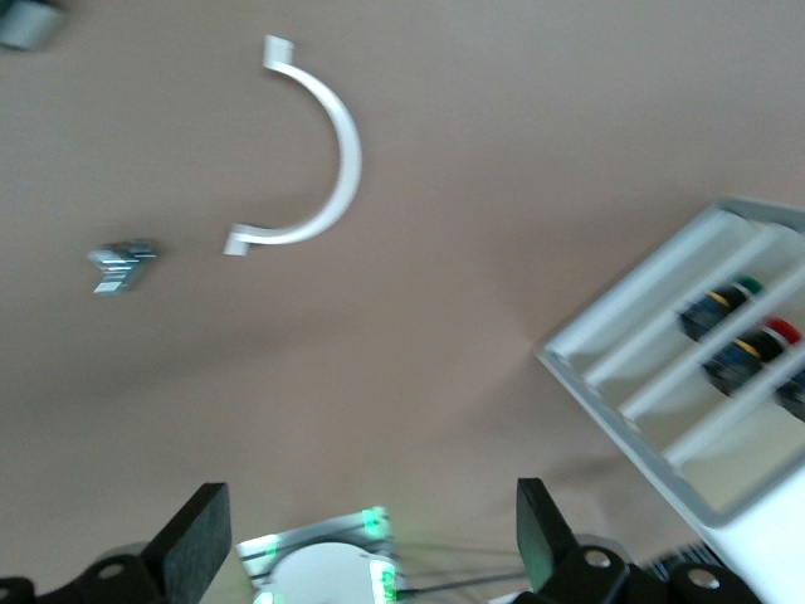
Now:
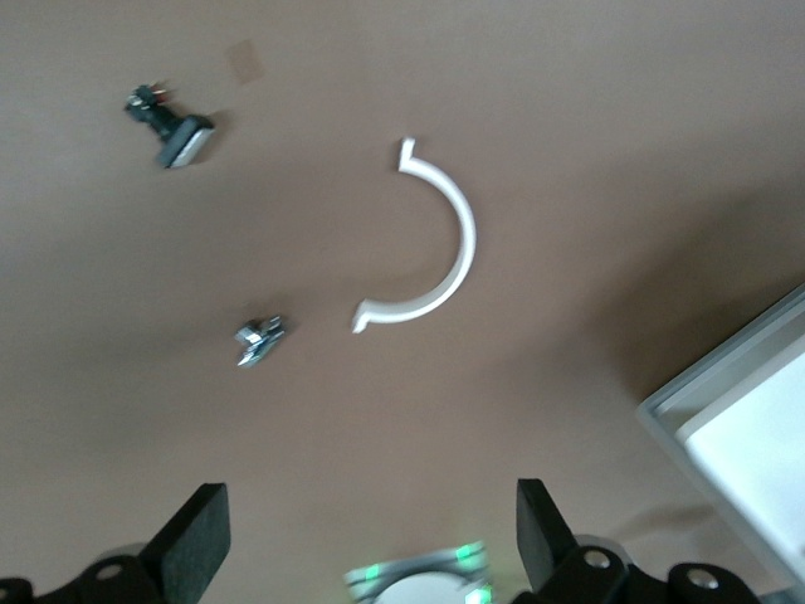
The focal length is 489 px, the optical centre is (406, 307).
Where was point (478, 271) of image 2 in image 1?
[364, 193]
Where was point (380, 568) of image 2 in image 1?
[276, 539]
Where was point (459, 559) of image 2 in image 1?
[361, 525]
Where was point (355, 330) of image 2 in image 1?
[230, 252]
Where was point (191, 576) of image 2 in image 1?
on the gripper
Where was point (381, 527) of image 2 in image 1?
[274, 490]
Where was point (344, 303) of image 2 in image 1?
[219, 225]
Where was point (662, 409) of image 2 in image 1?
[564, 351]
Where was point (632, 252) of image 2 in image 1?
[519, 180]
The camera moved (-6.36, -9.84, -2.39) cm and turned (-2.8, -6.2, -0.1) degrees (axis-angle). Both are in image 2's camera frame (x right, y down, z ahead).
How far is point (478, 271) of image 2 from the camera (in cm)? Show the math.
Same point in image 1: (364, 193)
Lens distortion: small
Corrected for the turn = (364, 193) rotated by (2.8, 6.2, 0.1) degrees = (417, 168)
Shift in y = 168 - 271 = -103 px
Pixels from centre = 168 - 307 = -139 px
Depth = (focal length * move down - pixels from centre * move ahead) / shift = (489 * (-9.84) - (-139) * (-2.39)) / (-103) = (-4811.76 - 332.21) / (-103) = -5143.97 / (-103) = 49.9 cm
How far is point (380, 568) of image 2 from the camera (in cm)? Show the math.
Same point in image 1: (276, 539)
Lens distortion: small
Corrected for the turn = (276, 539) rotated by (2.8, 6.2, 0.1) degrees = (333, 505)
Shift in y = 505 - 568 = -63 px
Pixels from centre = 505 - 307 = 198 px
Depth = (focal length * move down - pixels from centre * move ahead) / shift = (489 * (-9.84) - 198 * (-2.39)) / (-63) = (-4811.76 - (-473.22)) / (-63) = -4338.54 / (-63) = 68.9 cm
